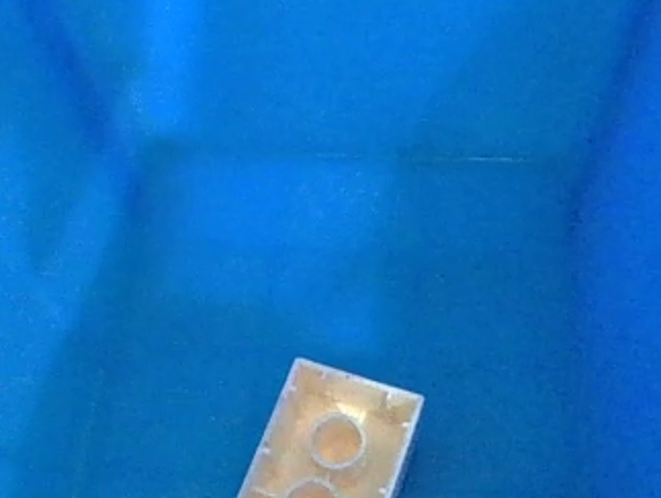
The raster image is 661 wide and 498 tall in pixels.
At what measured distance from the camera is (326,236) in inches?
9.18

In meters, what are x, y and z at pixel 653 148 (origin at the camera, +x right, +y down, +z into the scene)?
(0.064, -0.020, 0.160)

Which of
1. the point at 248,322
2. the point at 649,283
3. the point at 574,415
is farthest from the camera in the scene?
the point at 248,322

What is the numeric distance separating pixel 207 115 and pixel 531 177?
9.6 cm

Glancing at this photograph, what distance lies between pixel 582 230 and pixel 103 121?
129mm

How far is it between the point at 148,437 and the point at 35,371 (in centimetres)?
4.0

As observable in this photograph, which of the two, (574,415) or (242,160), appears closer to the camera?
(574,415)

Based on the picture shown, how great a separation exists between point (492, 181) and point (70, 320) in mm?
125

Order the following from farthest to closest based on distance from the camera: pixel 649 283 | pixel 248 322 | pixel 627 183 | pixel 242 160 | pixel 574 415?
1. pixel 242 160
2. pixel 248 322
3. pixel 574 415
4. pixel 627 183
5. pixel 649 283

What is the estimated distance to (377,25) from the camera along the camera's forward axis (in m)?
0.206

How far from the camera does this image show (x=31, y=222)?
0.176 meters

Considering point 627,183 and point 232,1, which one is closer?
point 627,183

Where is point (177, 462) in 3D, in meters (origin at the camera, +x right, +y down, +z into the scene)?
(-0.039, 0.054, 0.200)

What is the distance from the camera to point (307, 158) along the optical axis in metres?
0.246

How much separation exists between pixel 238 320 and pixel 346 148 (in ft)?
0.203

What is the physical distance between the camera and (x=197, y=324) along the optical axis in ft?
0.724

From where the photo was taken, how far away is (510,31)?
20.2cm

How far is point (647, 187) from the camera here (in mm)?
161

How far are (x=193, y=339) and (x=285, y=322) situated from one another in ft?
0.084

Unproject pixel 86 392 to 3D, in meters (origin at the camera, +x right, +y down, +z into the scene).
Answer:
(-0.062, 0.037, 0.201)

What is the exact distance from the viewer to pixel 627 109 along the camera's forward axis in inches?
7.12

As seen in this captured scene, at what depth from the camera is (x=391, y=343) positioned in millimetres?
214

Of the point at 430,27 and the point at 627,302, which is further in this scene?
the point at 430,27
